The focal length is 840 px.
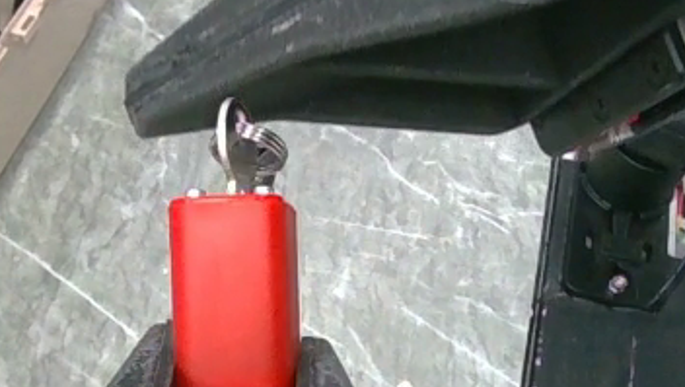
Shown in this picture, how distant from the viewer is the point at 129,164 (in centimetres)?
62.5

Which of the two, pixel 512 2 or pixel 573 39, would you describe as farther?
pixel 573 39

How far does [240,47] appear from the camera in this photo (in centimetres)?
14.3

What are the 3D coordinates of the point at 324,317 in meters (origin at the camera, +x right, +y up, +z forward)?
(-0.013, -0.085, 0.566)

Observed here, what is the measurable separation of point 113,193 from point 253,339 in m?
0.516

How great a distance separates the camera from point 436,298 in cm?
58.2

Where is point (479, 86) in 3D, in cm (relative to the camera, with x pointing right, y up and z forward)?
(2.7, 2.1, 17.3)

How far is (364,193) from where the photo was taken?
2.058 feet

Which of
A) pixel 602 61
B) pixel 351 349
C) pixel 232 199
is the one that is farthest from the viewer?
pixel 351 349

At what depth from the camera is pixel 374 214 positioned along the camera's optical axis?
61.7 cm

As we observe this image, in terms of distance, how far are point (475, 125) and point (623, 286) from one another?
44.7cm

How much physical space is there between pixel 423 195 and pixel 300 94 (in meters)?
0.477

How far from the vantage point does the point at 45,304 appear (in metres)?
0.553

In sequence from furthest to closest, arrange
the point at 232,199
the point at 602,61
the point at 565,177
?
the point at 565,177 > the point at 602,61 > the point at 232,199

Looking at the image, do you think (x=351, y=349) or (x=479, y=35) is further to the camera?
(x=351, y=349)

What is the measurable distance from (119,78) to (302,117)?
1.765 ft

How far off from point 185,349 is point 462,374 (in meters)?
0.457

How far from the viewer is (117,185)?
613mm

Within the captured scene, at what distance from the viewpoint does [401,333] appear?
564 mm

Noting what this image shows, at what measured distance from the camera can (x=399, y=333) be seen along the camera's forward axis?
56.4 centimetres

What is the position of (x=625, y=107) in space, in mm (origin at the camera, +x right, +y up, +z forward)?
(51, 15, 157)
